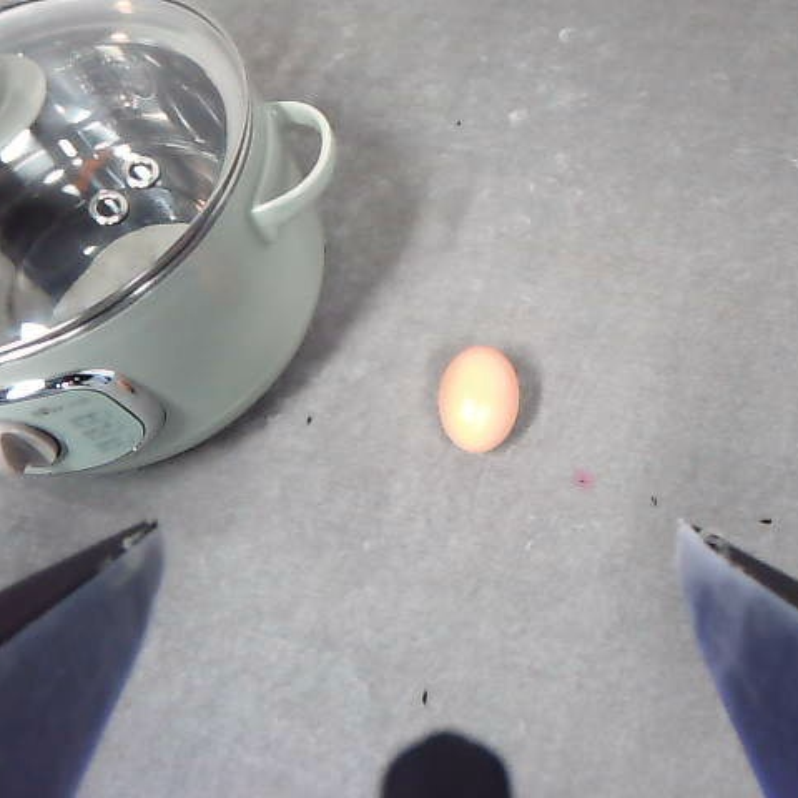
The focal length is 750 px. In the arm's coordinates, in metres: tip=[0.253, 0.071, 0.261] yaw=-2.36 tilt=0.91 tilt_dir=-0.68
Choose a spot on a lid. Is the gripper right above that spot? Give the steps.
Lid: at (75, 132)
Going straight down, the gripper lands at: (505, 726)
Gap right in the picture ~ -0.230 m
Gap up in the picture ~ 0.305 m
Picture right, in the arm's axes = (cos(yaw), sin(yaw)) = (cos(-2.36), sin(-2.36)) = (-0.710, -0.704)
Picture up, in the arm's axes = (-sin(yaw), cos(yaw)) = (0.704, -0.710)
Move = gap right * picture right + gap up * picture up = -0.230 * (-0.710, -0.704) + 0.305 * (0.704, -0.710) = (0.378, -0.055) m
Goal = tip + move = (0.253, 0.071) + (0.378, -0.055) = (0.631, 0.016) m
Distance to move = sqrt(0.378**2 + (-0.055)**2) = 0.382 m
Lined up (within 0.02 m)? 0.382 >= 0.02, so no
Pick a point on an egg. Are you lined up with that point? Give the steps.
Egg: at (481, 386)
Going straight down, the gripper lands at: (505, 726)
Gap right in the picture ~ -0.003 m
Gap up in the picture ~ 0.154 m
Picture right, in the arm's axes = (cos(yaw), sin(yaw)) = (cos(-2.36), sin(-2.36)) = (-0.710, -0.704)
Picture up, in the arm's axes = (-sin(yaw), cos(yaw)) = (0.704, -0.710)
Move = gap right * picture right + gap up * picture up = -0.003 * (-0.710, -0.704) + 0.154 * (0.704, -0.710) = (0.111, -0.107) m
Goal = tip + move = (0.253, 0.071) + (0.111, -0.107) = (0.364, -0.036) m
Distance to move = sqrt(0.111**2 + (-0.107)**2) = 0.154 m
Lined up (within 0.02 m)? 0.154 >= 0.02, so no
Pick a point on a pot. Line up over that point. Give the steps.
Pot: at (112, 241)
Going straight down, the gripper lands at: (505, 726)
Gap right in the picture ~ -0.244 m
Gap up in the picture ~ 0.291 m
Picture right, in the arm's axes = (cos(yaw), sin(yaw)) = (cos(-2.36), sin(-2.36)) = (-0.710, -0.704)
Picture up, in the arm's axes = (-sin(yaw), cos(yaw)) = (0.704, -0.710)
Move = gap right * picture right + gap up * picture up = -0.244 * (-0.710, -0.704) + 0.291 * (0.704, -0.710) = (0.378, -0.035) m
Goal = tip + move = (0.253, 0.071) + (0.378, -0.035) = (0.631, 0.036) m
Distance to move = sqrt(0.378**2 + (-0.035)**2) = 0.380 m
Already lined up (within 0.02 m)? 0.380 >= 0.02, so no
